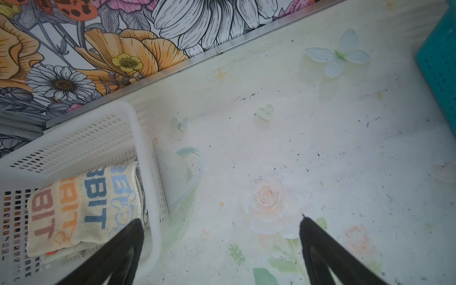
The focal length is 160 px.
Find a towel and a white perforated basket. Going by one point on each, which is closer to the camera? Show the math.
Towel: pixel (79, 210), depth ≈ 31.1 cm
White perforated basket: pixel (103, 138), depth ≈ 34.4 cm
Comparison: 31.1 < 34.4
Closer: towel
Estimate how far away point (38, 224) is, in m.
0.319
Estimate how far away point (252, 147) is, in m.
0.326
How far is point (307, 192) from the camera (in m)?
0.288
